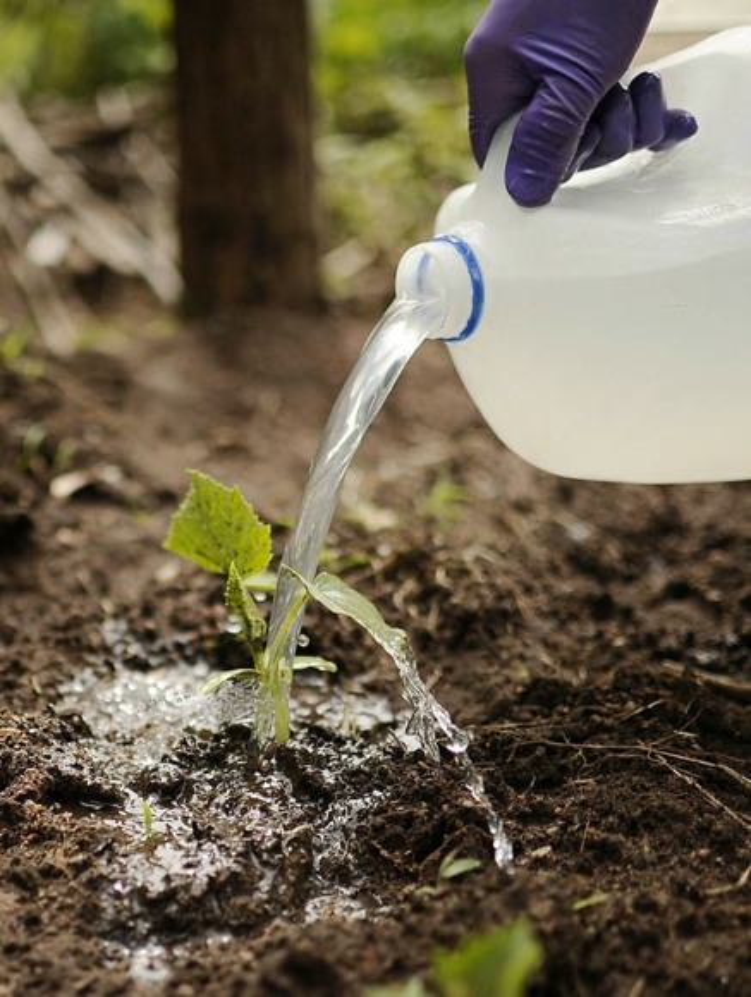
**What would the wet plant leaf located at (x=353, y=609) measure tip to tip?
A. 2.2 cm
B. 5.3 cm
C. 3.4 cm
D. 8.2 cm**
B. 5.3 cm

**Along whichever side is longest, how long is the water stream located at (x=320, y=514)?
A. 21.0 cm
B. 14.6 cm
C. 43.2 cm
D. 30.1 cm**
A. 21.0 cm

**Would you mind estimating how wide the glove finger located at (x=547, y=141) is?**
2.3 cm

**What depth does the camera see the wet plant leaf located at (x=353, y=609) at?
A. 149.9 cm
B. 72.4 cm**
B. 72.4 cm

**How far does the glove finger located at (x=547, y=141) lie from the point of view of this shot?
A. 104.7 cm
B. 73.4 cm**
B. 73.4 cm

